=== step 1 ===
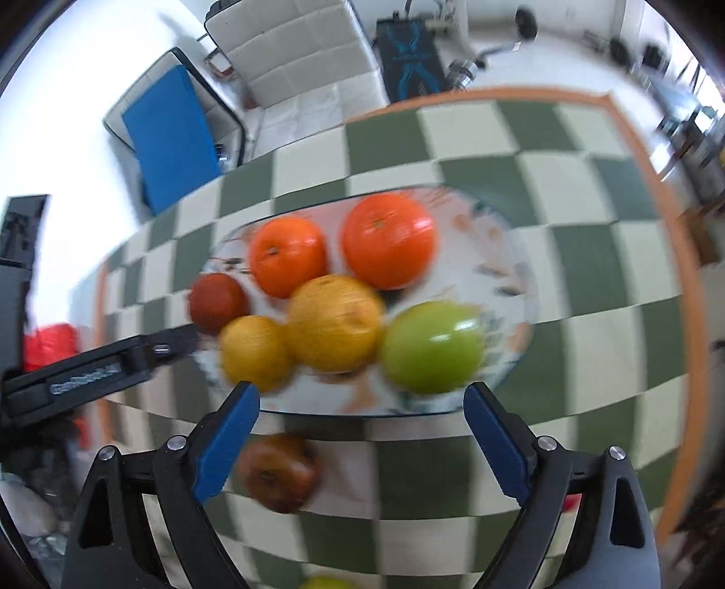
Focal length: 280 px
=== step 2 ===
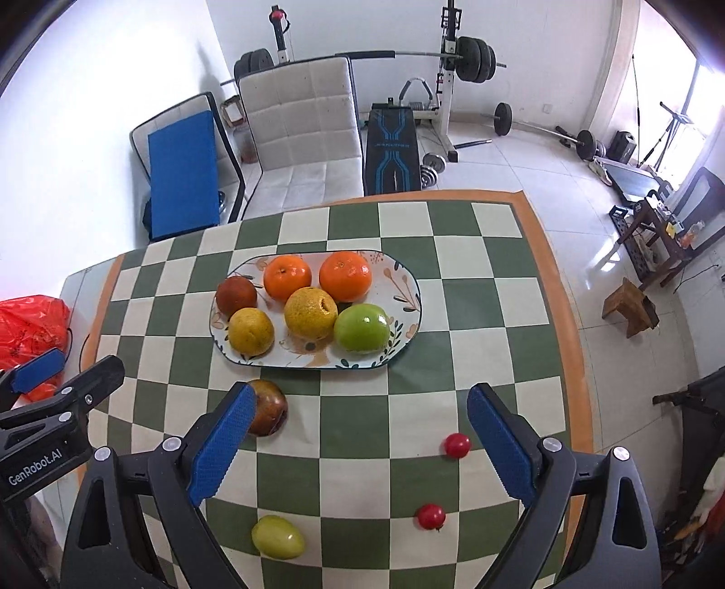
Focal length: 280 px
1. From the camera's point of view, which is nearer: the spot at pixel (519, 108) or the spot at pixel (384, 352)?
That would be the spot at pixel (384, 352).
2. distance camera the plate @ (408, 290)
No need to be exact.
The camera is 35 cm from the plate @ (408, 290).
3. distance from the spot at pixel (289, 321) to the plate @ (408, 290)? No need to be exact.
Roughly 15 cm in a straight line.
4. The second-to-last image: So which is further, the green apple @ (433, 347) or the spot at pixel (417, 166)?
The spot at pixel (417, 166), I'd say.
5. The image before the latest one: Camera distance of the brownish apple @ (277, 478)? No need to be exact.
16 cm, roughly.
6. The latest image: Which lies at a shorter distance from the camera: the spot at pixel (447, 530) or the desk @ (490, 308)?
The spot at pixel (447, 530) is closest.
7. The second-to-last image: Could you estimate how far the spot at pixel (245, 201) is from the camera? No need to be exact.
27 cm, roughly.
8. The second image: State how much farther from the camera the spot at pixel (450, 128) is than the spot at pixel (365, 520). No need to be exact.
I'd say 153 cm.
